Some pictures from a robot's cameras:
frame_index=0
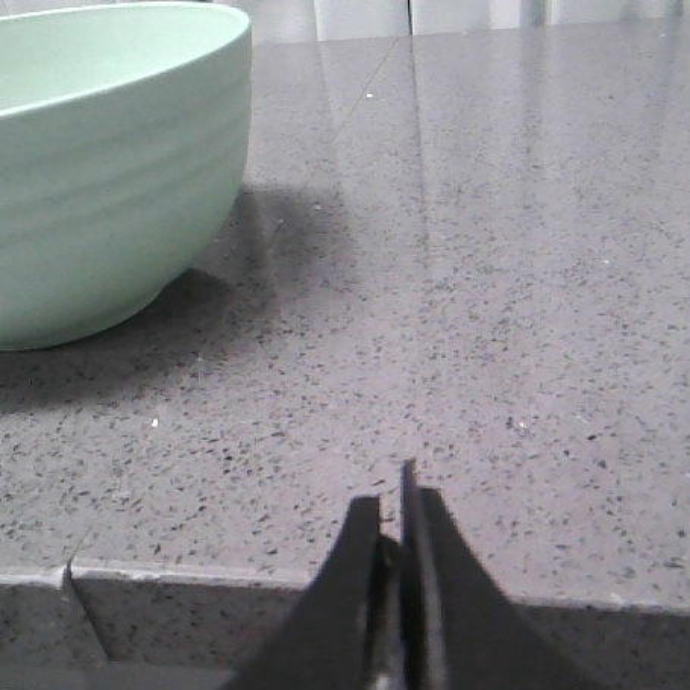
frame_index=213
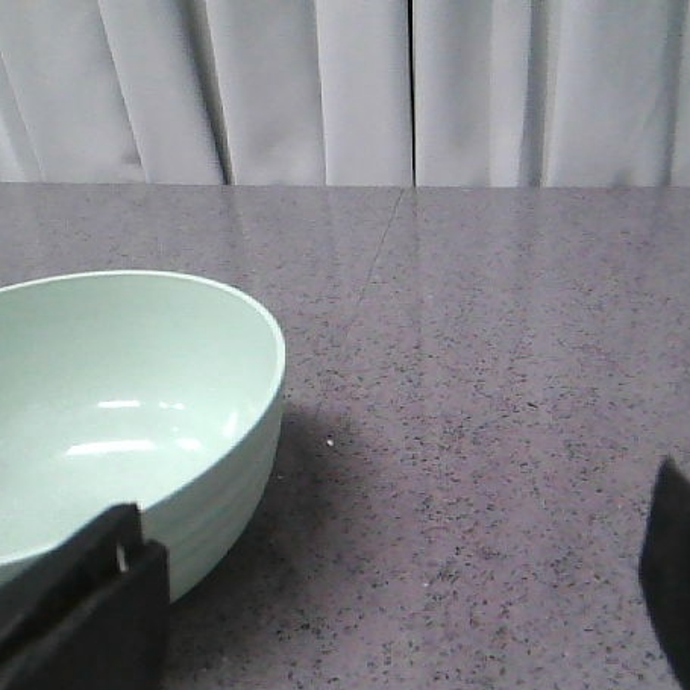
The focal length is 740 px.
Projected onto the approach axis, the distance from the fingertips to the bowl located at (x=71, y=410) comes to 25.4cm.
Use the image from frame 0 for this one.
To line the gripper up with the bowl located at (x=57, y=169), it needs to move 9.3cm left.
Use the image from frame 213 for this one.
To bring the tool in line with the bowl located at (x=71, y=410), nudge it left.
